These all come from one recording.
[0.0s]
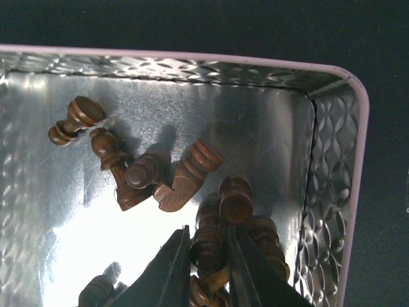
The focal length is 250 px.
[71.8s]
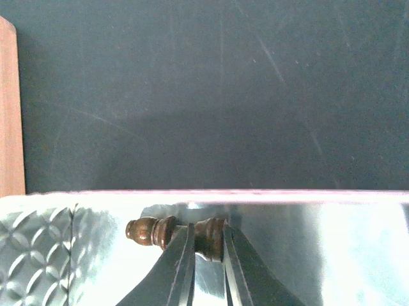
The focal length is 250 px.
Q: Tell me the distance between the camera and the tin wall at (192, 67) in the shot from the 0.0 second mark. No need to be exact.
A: Maybe 10 cm.
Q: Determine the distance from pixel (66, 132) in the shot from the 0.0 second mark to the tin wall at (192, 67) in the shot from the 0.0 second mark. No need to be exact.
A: Straight line: 7 cm.
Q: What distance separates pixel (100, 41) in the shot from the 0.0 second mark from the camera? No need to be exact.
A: Its depth is about 13 cm.
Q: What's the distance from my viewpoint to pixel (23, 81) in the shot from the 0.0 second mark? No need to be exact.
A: I'd say 13 cm.
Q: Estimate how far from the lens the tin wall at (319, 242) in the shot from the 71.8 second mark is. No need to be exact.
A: About 10 cm from the camera.
